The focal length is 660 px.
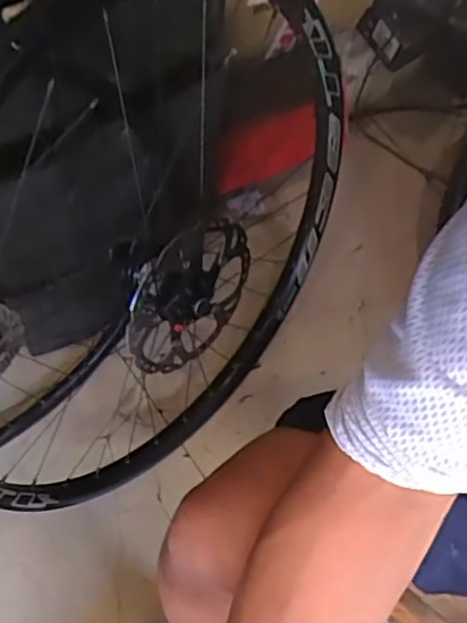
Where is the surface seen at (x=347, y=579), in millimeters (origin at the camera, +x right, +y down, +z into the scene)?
(60, 141, 339)

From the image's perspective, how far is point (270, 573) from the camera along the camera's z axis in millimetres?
340

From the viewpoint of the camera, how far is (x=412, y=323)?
30.7 centimetres

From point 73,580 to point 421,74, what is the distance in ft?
3.237

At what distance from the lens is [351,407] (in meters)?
0.341

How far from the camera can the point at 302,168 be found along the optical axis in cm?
113.0

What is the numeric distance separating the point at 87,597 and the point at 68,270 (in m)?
0.423

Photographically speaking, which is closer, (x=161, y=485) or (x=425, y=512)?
(x=425, y=512)

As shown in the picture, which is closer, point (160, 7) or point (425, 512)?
point (425, 512)

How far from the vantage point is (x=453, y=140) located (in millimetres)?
1199

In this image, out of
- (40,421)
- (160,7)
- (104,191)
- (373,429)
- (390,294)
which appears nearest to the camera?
(373,429)

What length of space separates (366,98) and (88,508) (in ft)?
2.655

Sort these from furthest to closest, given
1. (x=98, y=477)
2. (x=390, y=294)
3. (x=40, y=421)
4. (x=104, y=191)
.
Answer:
(x=390, y=294)
(x=40, y=421)
(x=98, y=477)
(x=104, y=191)

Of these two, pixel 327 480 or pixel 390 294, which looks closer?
pixel 327 480

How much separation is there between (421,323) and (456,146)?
3.182ft

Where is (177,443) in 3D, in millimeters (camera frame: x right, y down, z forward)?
(-79, 185, 913)

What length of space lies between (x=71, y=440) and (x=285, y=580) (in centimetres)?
65.2

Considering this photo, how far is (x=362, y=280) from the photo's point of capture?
1.088 meters

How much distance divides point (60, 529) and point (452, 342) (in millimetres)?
679

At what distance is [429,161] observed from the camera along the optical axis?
1.167 m

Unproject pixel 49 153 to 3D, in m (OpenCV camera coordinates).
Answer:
(-0.164, -0.138, 0.603)

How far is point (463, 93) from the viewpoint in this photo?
49.28 inches

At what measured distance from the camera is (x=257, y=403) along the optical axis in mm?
971
